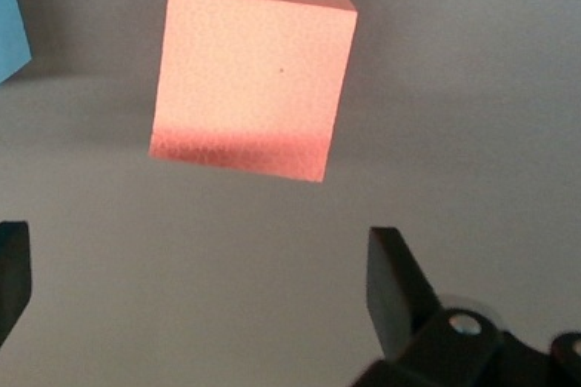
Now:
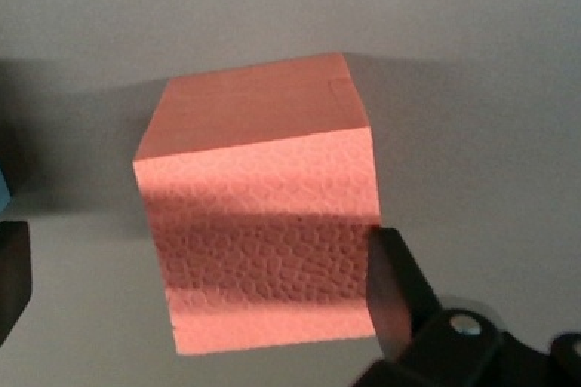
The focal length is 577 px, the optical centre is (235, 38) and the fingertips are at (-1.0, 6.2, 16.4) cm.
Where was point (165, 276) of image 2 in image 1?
[162, 87]
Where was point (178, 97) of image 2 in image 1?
out of view
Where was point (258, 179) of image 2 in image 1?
[260, 29]
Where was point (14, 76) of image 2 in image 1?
out of view
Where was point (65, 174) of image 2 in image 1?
[81, 39]
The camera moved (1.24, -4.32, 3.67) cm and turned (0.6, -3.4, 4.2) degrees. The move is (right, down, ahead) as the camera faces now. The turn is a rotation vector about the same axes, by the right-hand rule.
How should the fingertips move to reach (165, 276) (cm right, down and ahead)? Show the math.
In image 1: (162, 87)
Lens distortion: small
With the camera's turn undone = (162, 87) rotated by (-0.6, 3.4, -4.2) degrees = (200, 97)
Disparity in y = 97 - 276 = -179 px
Pixels from centre = 97 - 38 = 59 px
Depth = (focal length × move down - pixels from centre × move ahead) / disparity = (577 × (-4.32) - 59 × 3.67) / (-179) = (-2492.64 - 216.53) / (-179) = -2709.17 / (-179) = 15.1 cm
Right of the camera = (x - centre x) × depth / focal length = (165 - 235) × 15.1 / 577 = -1.8 cm
Down from the camera = (y - centre y) × depth / focal length = (276 - 38) × 15.1 / 577 = 6.2 cm
From the fingertips = (right, down, depth) - fingertips = (-1.8, 6.2, 15.1) - (-1.0, 6.2, 16.4) = (-0.8, 0.0, -1.3) cm
Between the fingers? yes
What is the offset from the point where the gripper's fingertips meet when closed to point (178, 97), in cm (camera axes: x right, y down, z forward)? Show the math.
In image 1: out of view, so can't triangulate
Depth by eye ≈ 18.2 cm
Right of the camera = (x - centre x) × depth / focal length = (178 - 235) × 18.2 / 577 = -1.8 cm
Down from the camera = (y - centre y) × depth / focal length = (97 - 38) × 18.2 / 577 = 1.9 cm
From the fingertips = (right, down, depth) - fingertips = (-1.8, 1.9, 18.2) - (-1.0, 6.2, 16.4) = (-0.8, -4.3, 1.8) cm
Between the fingers? no
